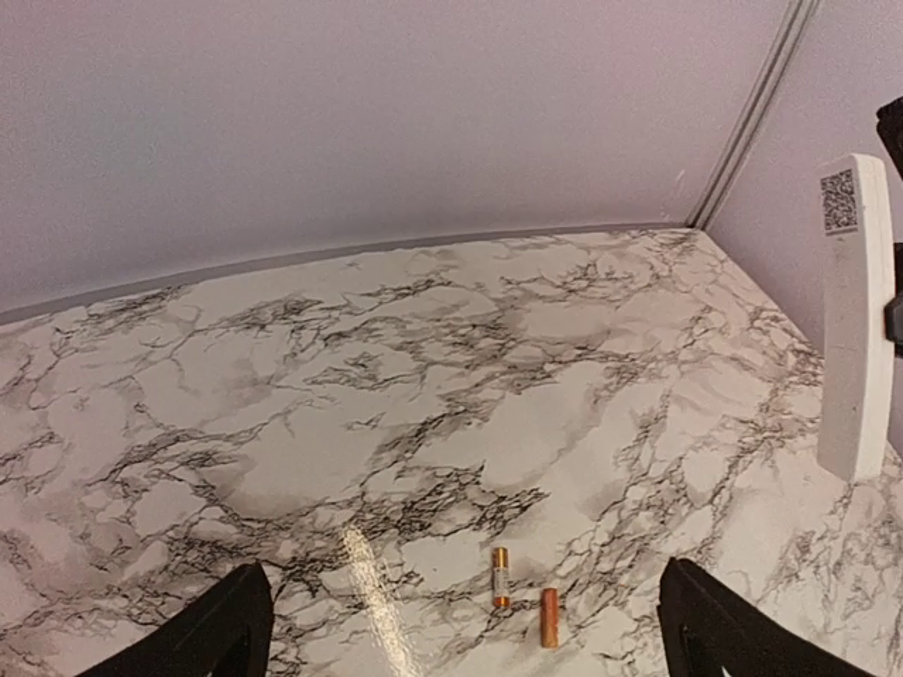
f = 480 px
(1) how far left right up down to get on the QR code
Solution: Right 167mm, up 86mm.
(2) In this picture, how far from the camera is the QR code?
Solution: Approximately 158mm.
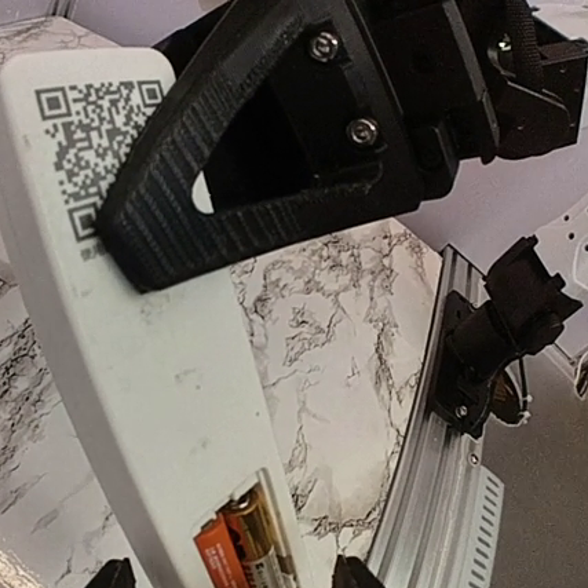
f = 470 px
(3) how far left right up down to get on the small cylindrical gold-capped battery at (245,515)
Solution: Right 3mm, up 13mm.
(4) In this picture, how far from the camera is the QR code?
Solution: Approximately 66mm.
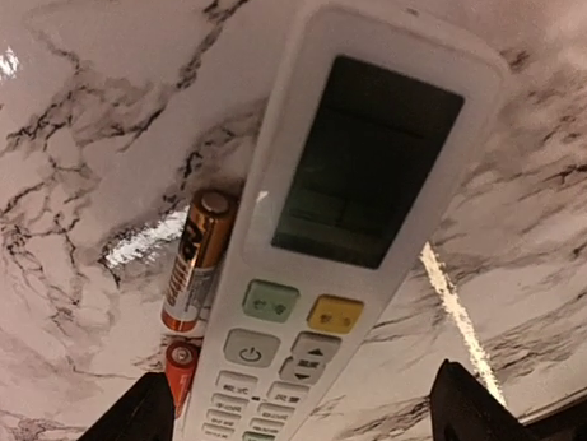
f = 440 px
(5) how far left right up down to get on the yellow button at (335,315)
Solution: Right 7mm, up 21mm.
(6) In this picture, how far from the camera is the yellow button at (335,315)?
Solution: Approximately 88mm.
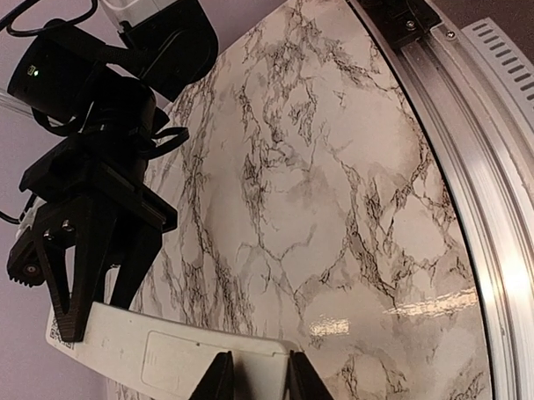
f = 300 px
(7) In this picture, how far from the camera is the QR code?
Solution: Approximately 135mm.
